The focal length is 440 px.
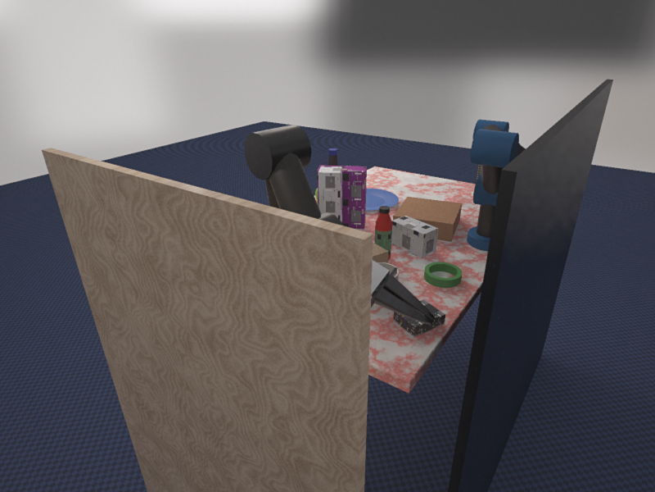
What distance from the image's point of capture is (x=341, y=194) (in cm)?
138.2

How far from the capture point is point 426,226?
1.304 metres

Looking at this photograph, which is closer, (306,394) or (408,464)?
(306,394)

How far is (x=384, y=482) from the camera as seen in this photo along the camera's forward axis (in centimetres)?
147.3

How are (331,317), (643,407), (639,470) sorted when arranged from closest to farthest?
(331,317), (639,470), (643,407)

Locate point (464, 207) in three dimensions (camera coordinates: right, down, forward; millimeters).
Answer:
(517, -144, 1646)

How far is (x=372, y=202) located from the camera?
5.588 feet

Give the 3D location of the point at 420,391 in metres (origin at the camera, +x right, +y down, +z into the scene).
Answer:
(0.391, 0.612, 1.837)

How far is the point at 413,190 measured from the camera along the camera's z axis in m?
1.827

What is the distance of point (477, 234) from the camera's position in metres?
1.351

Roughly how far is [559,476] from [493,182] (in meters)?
1.046

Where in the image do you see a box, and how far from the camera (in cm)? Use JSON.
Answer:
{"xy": [331, 190], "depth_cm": 135.3}

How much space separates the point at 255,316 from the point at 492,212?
2.857 ft

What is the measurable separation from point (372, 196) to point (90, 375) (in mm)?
1479

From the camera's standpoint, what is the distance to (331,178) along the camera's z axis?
1.335 meters

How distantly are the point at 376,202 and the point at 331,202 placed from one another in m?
0.371

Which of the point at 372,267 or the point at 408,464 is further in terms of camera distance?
the point at 408,464

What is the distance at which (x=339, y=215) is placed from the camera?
4.549 feet
